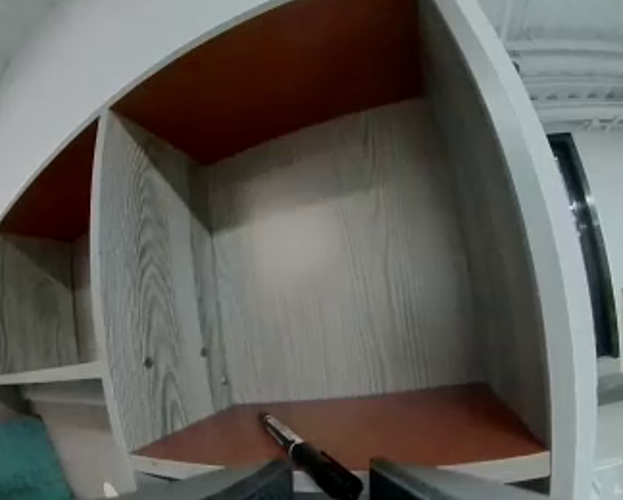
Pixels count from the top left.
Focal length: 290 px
So how far away from us is the spot at pixel (x=95, y=158) in this picture, in m? Answer in a sentence.
Answer: It's about 0.207 meters away.
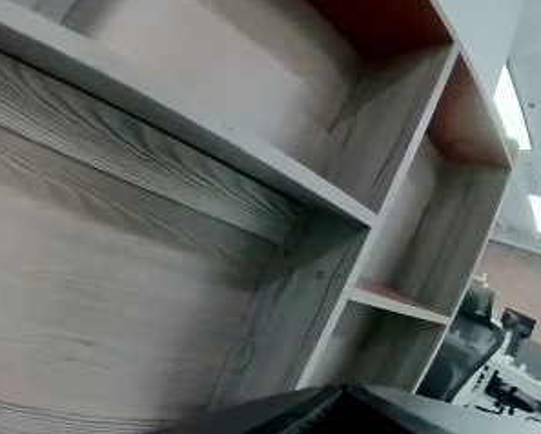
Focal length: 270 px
So how far away from us is the spot at pixel (x=425, y=221) in this picture, in m? Answer in a sentence.
Answer: It's about 0.443 meters away.
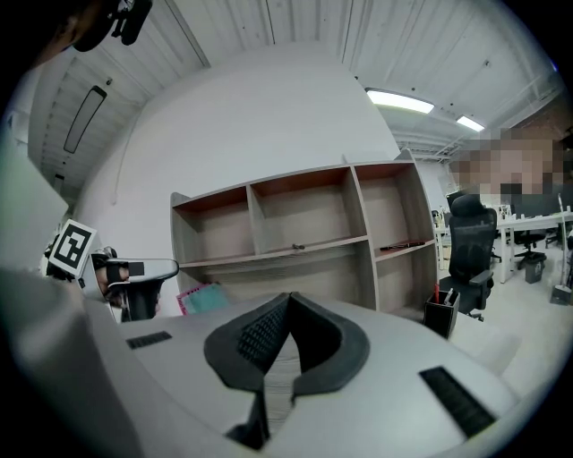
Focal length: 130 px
So how far away from us is the spot at pixel (x=380, y=275) in this picture, in m? Answer in a sentence.
Answer: It's about 0.445 meters away.
